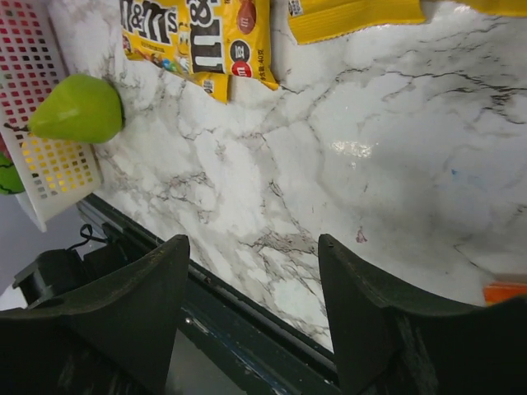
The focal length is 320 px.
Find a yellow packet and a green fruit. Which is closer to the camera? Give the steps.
Yellow packet: at (315, 20), depth ≈ 15.0 cm
Green fruit: at (81, 110), depth ≈ 33.0 cm
Depths: 15.0 < 33.0
Closer: yellow packet
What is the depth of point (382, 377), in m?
0.071
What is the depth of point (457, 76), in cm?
12.5
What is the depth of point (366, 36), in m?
0.145
